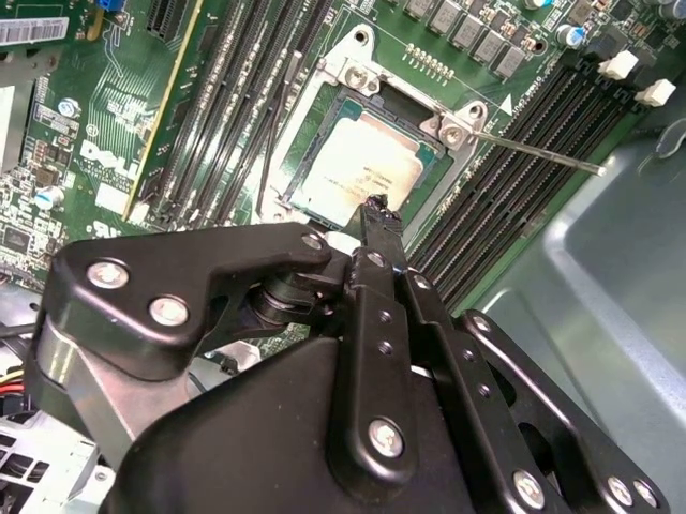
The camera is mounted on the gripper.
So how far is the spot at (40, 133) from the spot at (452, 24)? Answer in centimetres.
~17.6 cm.

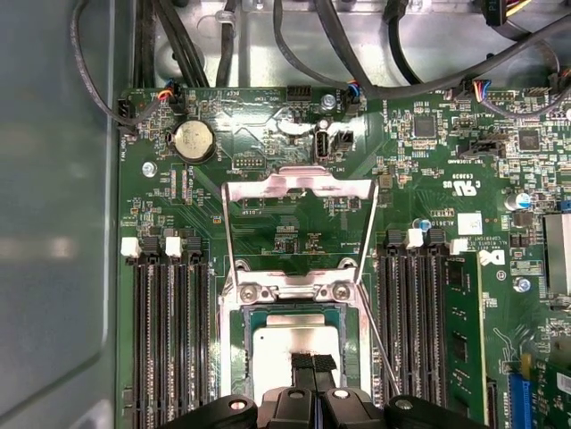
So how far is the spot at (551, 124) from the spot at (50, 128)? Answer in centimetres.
~24.4 cm.

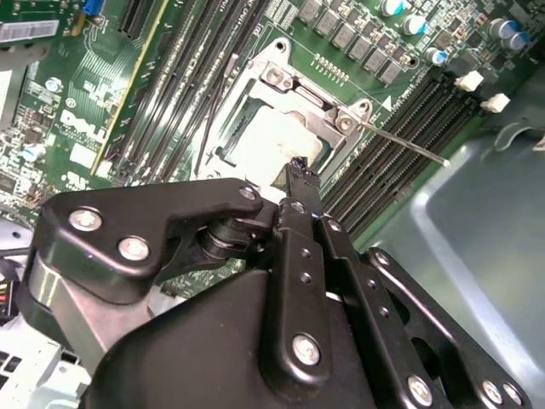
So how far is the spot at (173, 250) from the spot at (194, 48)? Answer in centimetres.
~11.8 cm.

